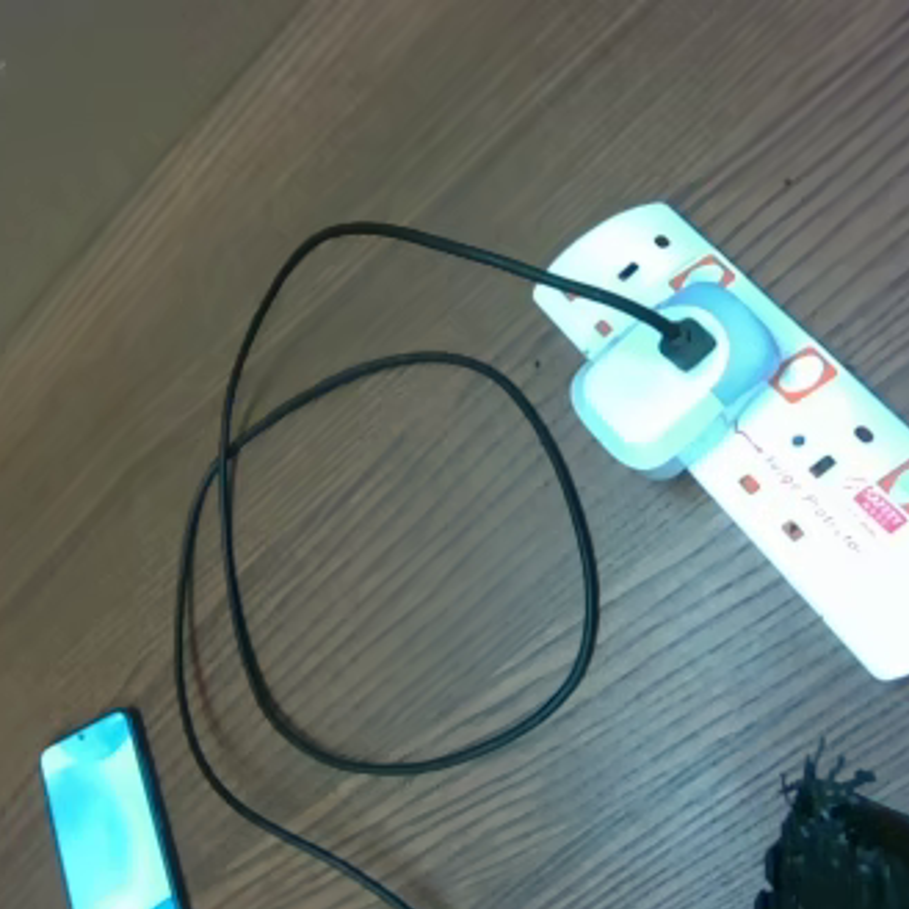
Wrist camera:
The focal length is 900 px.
[request] Give me the range from the camera to the phone. Use cm.
[reply] 48.4 centimeters
[request] Which way is the phone, left or right of the gripper jaws?
[reply] left
